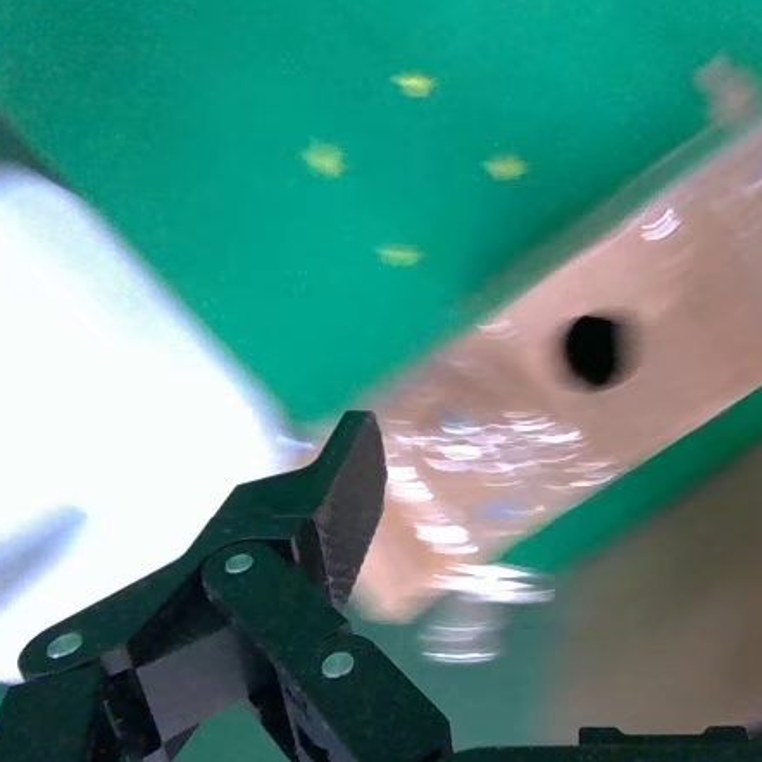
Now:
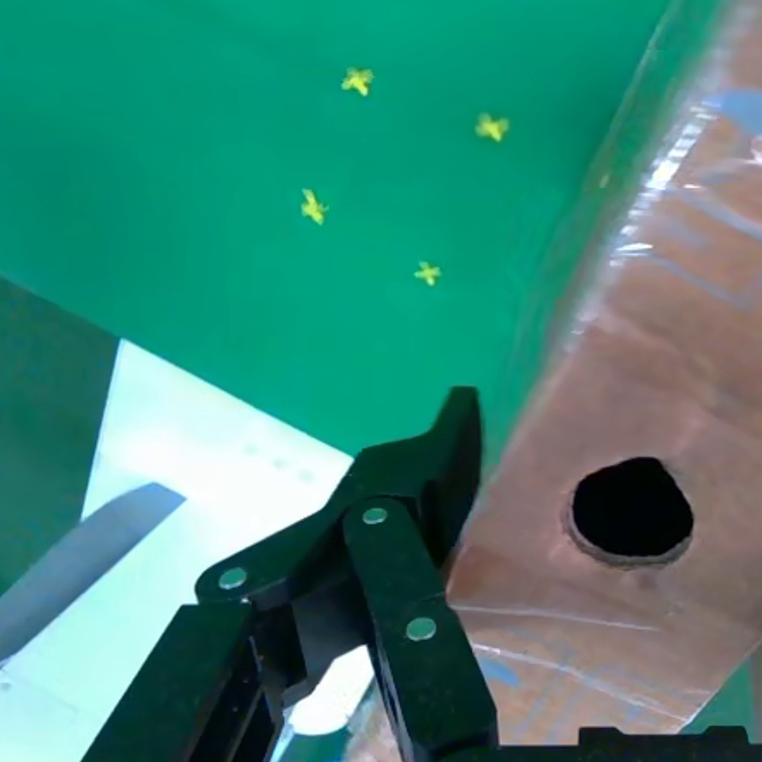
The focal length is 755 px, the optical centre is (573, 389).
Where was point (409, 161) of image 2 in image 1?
[450, 155]
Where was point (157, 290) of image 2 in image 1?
[160, 170]
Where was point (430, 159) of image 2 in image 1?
[468, 161]
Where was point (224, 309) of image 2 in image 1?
[219, 211]
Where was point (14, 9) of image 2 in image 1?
out of view
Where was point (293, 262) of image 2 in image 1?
[307, 196]
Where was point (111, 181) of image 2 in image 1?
[165, 60]
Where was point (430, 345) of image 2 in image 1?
[397, 311]
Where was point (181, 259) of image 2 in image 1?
[199, 152]
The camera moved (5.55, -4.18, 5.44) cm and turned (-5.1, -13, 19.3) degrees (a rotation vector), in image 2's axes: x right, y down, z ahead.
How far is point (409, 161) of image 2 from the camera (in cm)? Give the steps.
Same point in image 1: (450, 155)
Lens distortion: small
Corrected for the turn = (450, 155) rotated by (5.1, 13, -19.3) degrees = (536, 113)
Shift in x = 536 − 409 = 127 px
Pixels from centre = 536 − 573 = -37 px
Depth = (focal length × move right − pixels from centre × move ahead) ÷ shift = (755 × 5.55 − (-37) × 5.44) ÷ 127 = (4190.25 − (-201.28)) ÷ 127 = 4391.53 ÷ 127 = 34.6 cm
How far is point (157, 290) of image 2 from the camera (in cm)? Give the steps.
Same point in image 1: (160, 170)
Lens distortion: small
Corrected for the turn = (160, 170) rotated by (5.1, 13, -19.3) degrees = (298, 234)
Shift in x = 298 − 157 = 141 px
Pixels from centre = 298 − 573 = -275 px
Depth = (focal length × move right − pixels from centre × move ahead) ÷ shift = (755 × 5.55 − (-275) × 5.44) ÷ 141 = (4190.25 − (-1496)) ÷ 141 = 5686.25 ÷ 141 = 40.3 cm
